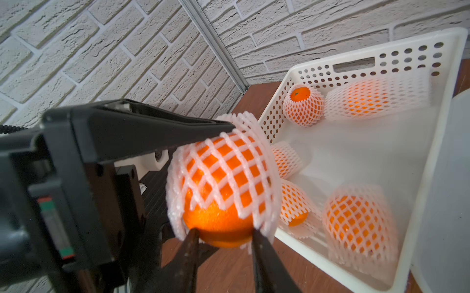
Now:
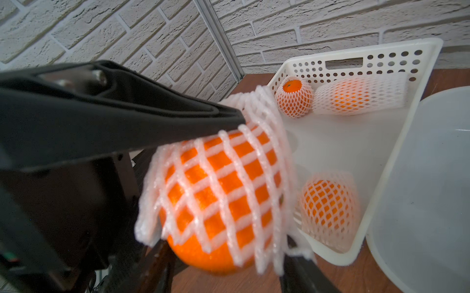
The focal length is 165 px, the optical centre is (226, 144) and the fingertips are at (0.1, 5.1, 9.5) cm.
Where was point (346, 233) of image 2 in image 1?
[384, 260]
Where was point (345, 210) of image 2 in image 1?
[378, 231]
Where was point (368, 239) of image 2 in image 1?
[414, 272]
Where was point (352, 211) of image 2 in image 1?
[387, 233]
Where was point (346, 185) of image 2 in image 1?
[375, 201]
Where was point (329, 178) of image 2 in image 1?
[353, 193]
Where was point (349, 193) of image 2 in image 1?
[381, 211]
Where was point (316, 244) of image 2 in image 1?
[348, 277]
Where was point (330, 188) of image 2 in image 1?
[356, 206]
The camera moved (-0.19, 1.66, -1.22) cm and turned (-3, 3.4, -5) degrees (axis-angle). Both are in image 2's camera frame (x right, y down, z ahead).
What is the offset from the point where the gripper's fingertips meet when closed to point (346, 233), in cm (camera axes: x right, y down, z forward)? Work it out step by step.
Match in image 1: (384, 260)
Lens distortion: small
Without the rotation = (384, 260) rotated by (3, -3.4, 5) degrees = (352, 254)
Parallax in y = 254 - 233 = 21 px
Pixels from centre = 254 - 144 = 110 px
Depth = (focal length * move down - pixels from centre * move ahead) / parallax = (165 * 1.66 - 110 * (-1.22)) / 21 = (273.9 - (-134.2)) / 21 = 408.1 / 21 = 19.4 cm
Right of the camera ≈ 14.2 cm
Down from the camera ≈ 9.9 cm
From the fingertips = (right, down, depth) - fingertips = (14.2, 9.9, 19.4) - (0.1, 5.1, 9.5) = (14.1, 4.8, 9.9) cm
Between the fingers? no
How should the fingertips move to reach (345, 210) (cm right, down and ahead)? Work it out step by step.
Match in image 1: (378, 231)
Lens distortion: small
Without the rotation = (378, 231) rotated by (3, -3.4, 5) degrees = (350, 228)
Parallax in y = 228 - 210 = 18 px
Pixels from centre = 228 - 144 = 84 px
Depth = (focal length * move down - pixels from centre * move ahead) / parallax = (165 * 1.66 - 84 * (-1.22)) / 18 = (273.9 - (-102.48)) / 18 = 376.38 / 18 = 20.9 cm
Right of the camera ≈ 15.1 cm
Down from the camera ≈ 7.8 cm
From the fingertips = (right, down, depth) - fingertips = (15.1, 7.8, 20.9) - (0.1, 5.1, 9.5) = (15.0, 2.7, 11.4) cm
Between the fingers? no
